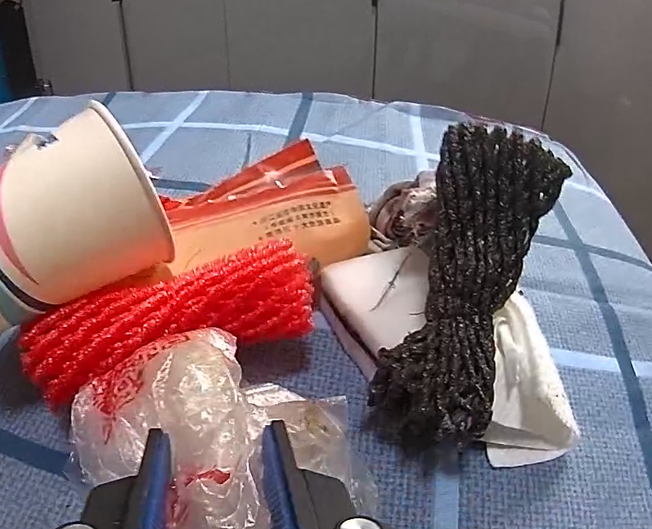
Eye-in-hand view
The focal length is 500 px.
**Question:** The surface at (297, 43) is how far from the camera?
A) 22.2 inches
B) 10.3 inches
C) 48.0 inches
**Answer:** C

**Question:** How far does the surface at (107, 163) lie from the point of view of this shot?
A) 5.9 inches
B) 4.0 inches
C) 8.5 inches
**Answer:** A

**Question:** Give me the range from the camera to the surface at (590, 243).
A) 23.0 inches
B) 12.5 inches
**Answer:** B

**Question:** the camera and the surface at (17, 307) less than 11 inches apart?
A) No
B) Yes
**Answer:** B

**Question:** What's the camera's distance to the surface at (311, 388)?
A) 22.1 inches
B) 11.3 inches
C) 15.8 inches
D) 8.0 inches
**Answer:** D

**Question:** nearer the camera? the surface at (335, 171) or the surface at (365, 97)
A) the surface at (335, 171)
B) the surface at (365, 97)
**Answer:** A

